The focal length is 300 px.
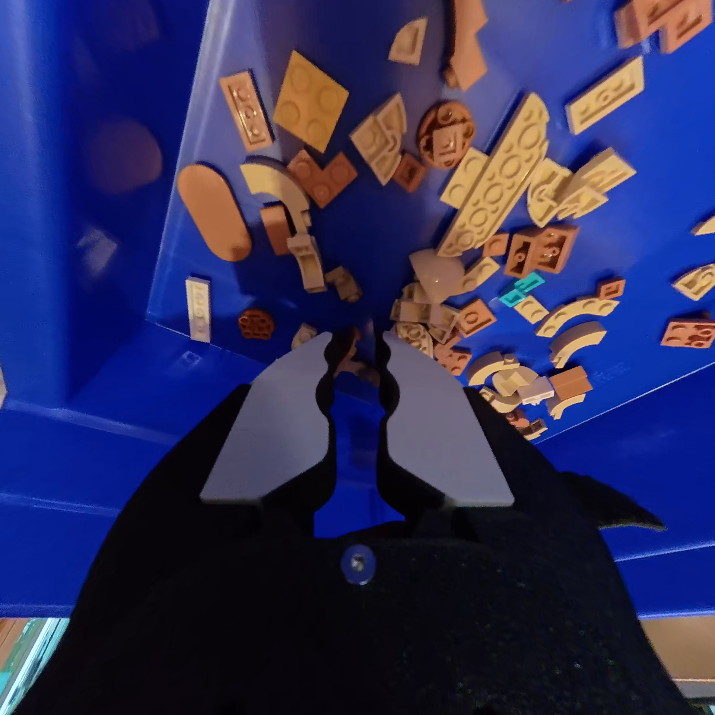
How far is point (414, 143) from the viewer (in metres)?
0.091

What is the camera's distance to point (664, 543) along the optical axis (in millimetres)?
156

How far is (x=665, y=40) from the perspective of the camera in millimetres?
73

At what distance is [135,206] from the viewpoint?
8.4cm

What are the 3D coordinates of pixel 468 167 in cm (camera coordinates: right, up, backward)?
(3.4, 5.8, -9.2)

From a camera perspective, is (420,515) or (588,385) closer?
(420,515)

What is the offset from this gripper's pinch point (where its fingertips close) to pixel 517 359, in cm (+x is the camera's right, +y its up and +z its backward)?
(8.1, -1.1, -0.8)

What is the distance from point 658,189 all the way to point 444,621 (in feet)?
0.464

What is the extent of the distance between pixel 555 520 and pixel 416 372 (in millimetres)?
54

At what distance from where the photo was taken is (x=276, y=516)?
0.194 ft

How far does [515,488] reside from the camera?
0.066 m

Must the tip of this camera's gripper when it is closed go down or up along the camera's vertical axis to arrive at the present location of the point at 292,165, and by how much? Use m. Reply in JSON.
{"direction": "up", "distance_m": 0.050}

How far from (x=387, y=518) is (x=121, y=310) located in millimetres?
146

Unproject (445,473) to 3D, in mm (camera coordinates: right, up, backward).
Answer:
(20, -27, -69)

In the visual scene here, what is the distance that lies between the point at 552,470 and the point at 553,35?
0.352ft

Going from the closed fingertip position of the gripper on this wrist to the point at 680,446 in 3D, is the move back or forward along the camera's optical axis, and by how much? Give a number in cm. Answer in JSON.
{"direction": "forward", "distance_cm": 1.9}

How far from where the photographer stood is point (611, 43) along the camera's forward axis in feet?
0.250

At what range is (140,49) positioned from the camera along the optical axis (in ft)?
0.195

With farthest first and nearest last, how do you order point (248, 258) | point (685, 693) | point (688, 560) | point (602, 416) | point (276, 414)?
point (685, 693)
point (602, 416)
point (688, 560)
point (248, 258)
point (276, 414)

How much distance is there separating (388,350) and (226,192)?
0.249 ft

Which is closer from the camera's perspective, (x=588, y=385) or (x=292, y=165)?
(x=292, y=165)

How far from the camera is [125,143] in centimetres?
6.8

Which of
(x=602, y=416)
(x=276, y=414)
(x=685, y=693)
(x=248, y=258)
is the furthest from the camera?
(x=685, y=693)

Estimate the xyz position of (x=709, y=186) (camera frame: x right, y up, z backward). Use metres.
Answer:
(0.117, 0.057, -0.100)

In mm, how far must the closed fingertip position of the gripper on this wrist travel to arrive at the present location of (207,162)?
86

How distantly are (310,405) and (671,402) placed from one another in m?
0.211

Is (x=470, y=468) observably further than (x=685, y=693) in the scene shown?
No
